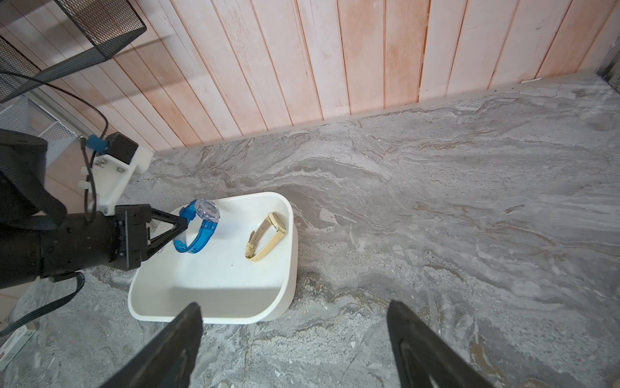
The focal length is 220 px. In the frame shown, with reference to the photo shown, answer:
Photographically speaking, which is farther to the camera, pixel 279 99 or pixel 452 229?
pixel 279 99

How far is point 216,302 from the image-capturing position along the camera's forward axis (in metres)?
0.326

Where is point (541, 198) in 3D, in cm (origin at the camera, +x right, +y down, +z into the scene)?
(30.8, 0.8, 27.3)

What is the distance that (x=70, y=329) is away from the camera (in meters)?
0.397

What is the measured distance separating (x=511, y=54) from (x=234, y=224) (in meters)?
0.531

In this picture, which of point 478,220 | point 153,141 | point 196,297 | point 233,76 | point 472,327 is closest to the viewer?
point 472,327

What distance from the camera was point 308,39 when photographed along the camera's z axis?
1.303 feet

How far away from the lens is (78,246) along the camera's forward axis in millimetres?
217

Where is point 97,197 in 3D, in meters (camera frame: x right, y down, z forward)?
(-0.221, 0.006, 0.240)

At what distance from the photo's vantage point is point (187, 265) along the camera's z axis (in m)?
0.382

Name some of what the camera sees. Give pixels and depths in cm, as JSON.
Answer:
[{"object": "blue watch", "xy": [208, 211], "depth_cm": 33.2}]

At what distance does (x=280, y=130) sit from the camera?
52.9 centimetres

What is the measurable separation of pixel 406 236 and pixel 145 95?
647 millimetres

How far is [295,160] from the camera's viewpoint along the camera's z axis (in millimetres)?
453

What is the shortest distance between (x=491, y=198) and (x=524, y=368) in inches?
6.95

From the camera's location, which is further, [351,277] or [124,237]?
[351,277]

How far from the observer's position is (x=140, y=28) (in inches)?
14.48

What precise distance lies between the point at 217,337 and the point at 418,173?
37.9 cm
